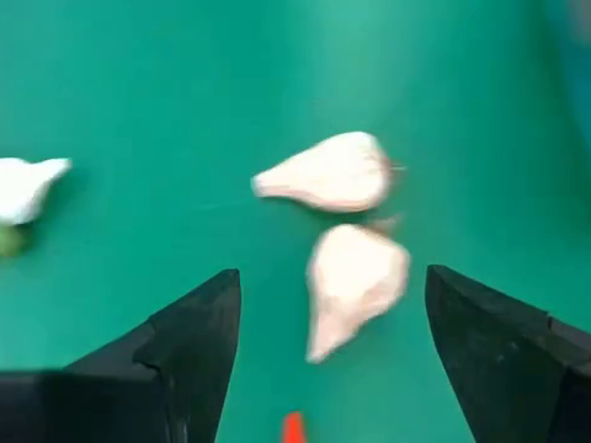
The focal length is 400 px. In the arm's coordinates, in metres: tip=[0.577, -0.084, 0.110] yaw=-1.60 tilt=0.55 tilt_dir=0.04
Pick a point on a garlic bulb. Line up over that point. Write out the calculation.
Garlic bulb: pixel (358, 266)
Spot straight below the gripper: (316, 290)
Offset right in the image ≈ 0.020 m
Offset up in the image ≈ 0.011 m
Image right, in the arm's axes = (cos(yaw), sin(yaw)) = (cos(-1.60), sin(-1.60)) = (-0.029, -1.000)
Image up, in the arm's axes = (-sin(yaw), cos(yaw)) = (1.000, -0.029)
Move = offset right × image right + offset up × image up = 0.020 × (-0.029, -1.000) + 0.011 × (1.000, -0.029) = (0.010, -0.020) m
Goal = tip + move = (0.577, -0.084) + (0.010, -0.020) = (0.587, -0.104) m
Length of the move = √(0.010² + (-0.020)²) = 0.022 m
Lined up before moving (within 0.02 m)? 0.022 ≥ 0.02, so no
